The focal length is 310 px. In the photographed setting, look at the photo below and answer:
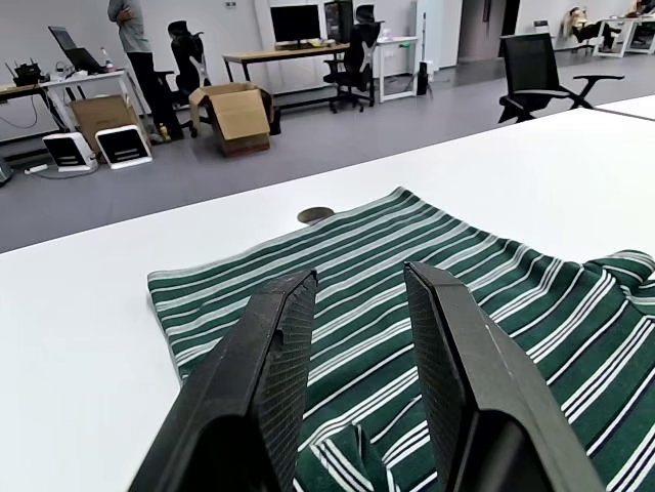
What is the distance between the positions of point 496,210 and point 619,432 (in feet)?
0.908

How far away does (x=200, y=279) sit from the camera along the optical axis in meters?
0.325

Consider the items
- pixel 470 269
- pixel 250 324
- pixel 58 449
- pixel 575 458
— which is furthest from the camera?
pixel 470 269

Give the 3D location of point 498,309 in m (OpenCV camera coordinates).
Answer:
(0.133, 0.040, 0.257)

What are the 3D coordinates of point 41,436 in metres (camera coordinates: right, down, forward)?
(-0.208, 0.122, 0.213)

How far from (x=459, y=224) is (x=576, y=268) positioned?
0.439ft

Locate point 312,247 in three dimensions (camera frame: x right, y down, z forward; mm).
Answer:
(-29, -16, 360)

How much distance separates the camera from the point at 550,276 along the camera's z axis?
272 millimetres

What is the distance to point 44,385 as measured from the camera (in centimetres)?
24.4

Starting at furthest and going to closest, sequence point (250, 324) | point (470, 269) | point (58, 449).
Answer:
point (470, 269)
point (58, 449)
point (250, 324)

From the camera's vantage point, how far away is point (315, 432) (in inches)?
7.60

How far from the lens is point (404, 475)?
0.172 meters

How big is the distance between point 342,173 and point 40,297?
1.389ft

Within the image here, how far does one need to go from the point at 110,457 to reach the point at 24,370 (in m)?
0.129

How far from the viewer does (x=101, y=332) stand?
0.928ft

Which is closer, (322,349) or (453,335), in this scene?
(453,335)

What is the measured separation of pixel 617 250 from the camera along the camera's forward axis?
0.317 metres

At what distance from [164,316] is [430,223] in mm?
305

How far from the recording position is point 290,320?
2.89 inches

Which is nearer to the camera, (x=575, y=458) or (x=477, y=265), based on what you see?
(x=575, y=458)

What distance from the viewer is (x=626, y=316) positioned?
233 mm

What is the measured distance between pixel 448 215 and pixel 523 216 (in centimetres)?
8.9
